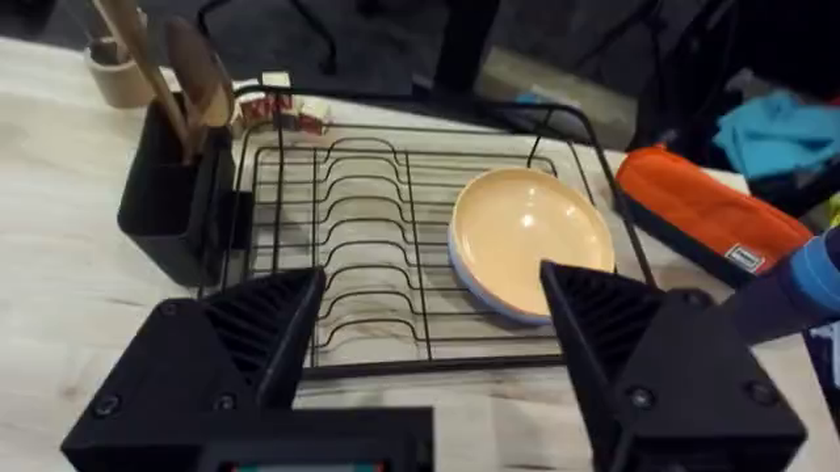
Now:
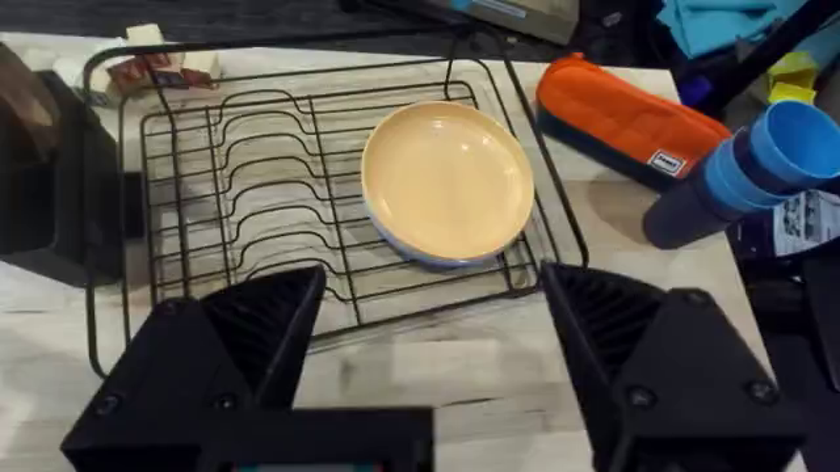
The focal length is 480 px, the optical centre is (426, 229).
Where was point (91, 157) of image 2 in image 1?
[221, 169]
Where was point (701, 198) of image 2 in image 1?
[788, 292]
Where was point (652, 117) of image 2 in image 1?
[732, 210]
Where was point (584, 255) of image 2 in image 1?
hidden
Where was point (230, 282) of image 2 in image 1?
hidden
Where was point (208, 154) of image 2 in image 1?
[310, 187]
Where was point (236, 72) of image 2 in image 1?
[346, 122]
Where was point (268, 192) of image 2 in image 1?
[361, 226]
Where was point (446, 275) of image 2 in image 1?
[517, 334]
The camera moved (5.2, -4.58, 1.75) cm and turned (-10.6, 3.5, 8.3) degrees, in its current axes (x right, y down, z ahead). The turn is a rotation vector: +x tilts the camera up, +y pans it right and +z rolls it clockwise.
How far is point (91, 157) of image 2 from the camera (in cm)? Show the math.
In image 1: (221, 169)
Lens distortion: small
Corrected for the turn = (221, 169) rotated by (10.6, -3.5, -8.3) degrees = (163, 108)
Shift in x = 163 − 91 = 72 px
Pixels from centre = 163 − 426 = -263 px
Depth = (focal length × move right − pixels from centre × move ahead) / shift = (480 × 5.2 − (-263) × 1.75) / 72 = (2496 − (-460.25)) / 72 = 2956.25 / 72 = 41.1 cm
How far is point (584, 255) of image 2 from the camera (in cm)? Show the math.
In image 1: hidden, so can't triangulate
Estimated depth ≈ 43.9 cm
